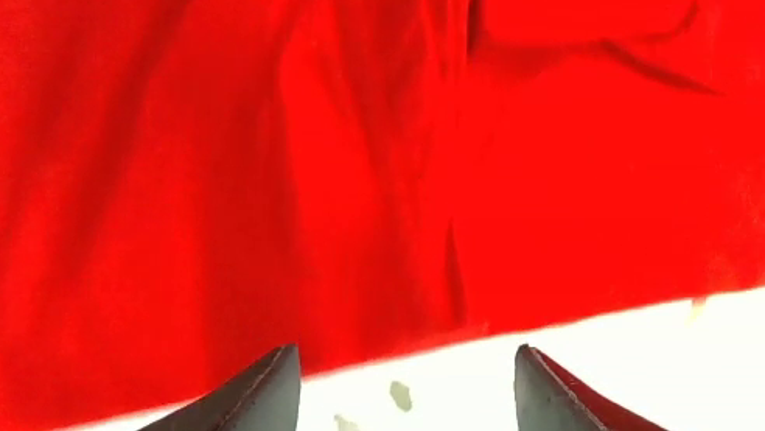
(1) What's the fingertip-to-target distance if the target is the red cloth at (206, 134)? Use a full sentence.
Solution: The red cloth at (206, 134) is located 7.8 cm from the end effector's fingertips.
